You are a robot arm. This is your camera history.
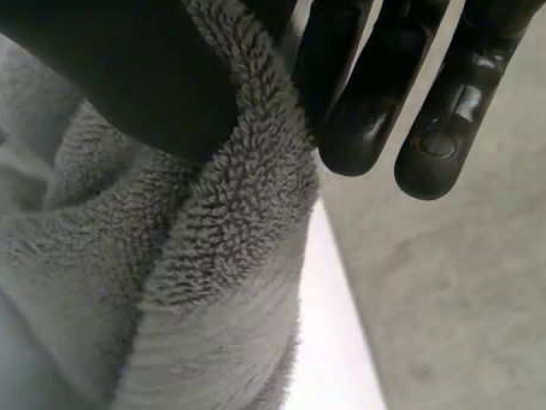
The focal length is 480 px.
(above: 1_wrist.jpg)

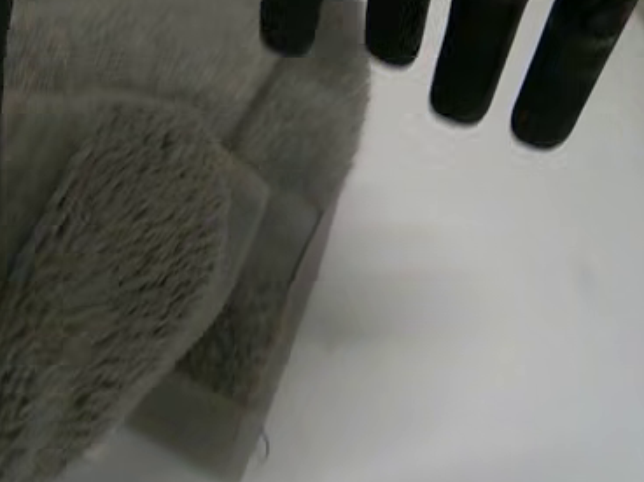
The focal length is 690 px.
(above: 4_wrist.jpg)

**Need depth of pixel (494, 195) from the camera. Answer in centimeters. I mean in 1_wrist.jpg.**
71.4 cm.

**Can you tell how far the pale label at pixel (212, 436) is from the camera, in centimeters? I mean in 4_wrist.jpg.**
19.2 cm.

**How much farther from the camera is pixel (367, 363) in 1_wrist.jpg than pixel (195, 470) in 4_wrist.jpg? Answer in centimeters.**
56.5 cm.

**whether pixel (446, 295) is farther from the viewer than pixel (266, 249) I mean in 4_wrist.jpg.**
Yes.

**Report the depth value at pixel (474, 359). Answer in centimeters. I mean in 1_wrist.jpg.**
68.9 cm.

